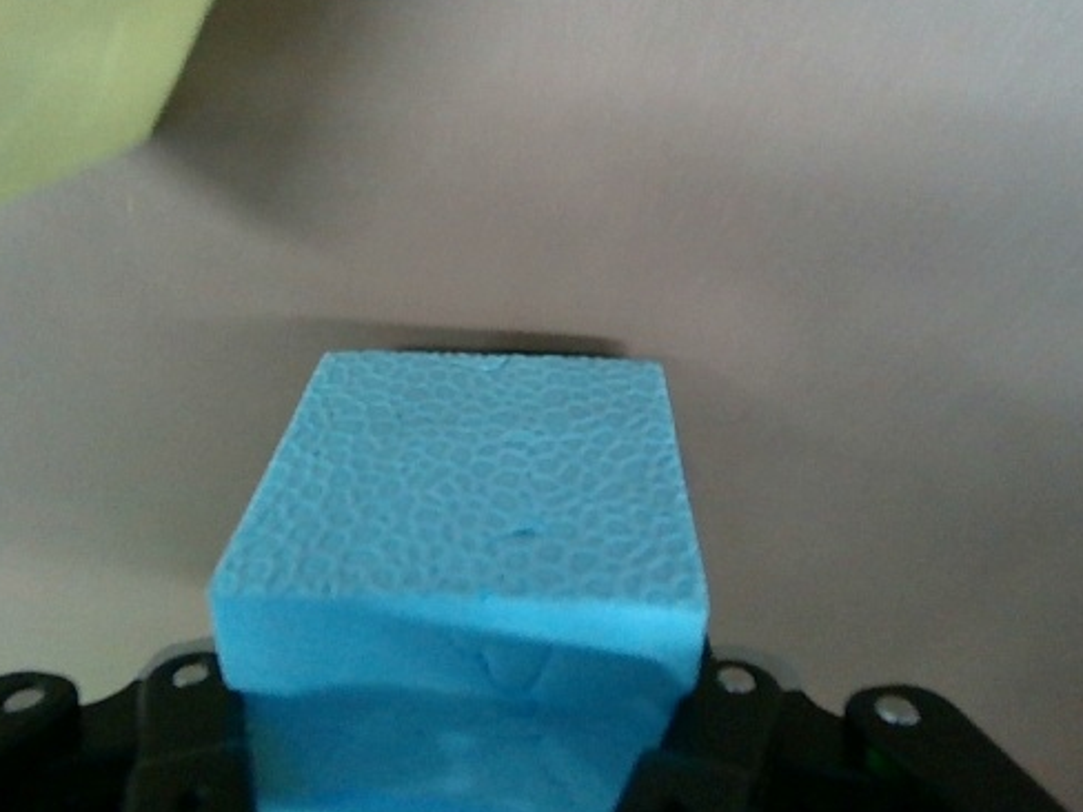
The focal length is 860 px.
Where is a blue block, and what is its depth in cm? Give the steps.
Position in the image: (460, 577)
Opposite edges: (211, 587), (704, 587)
Size in pixels = 704 - 211 = 493 px
Actual size ≈ 5.9 cm
Distance from the camera = focal length × actual size / size in pixels = 860 × 5.9 / 493 = 10.3 cm
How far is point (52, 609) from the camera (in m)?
0.20
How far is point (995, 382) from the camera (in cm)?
15.6
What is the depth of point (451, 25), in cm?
14.2
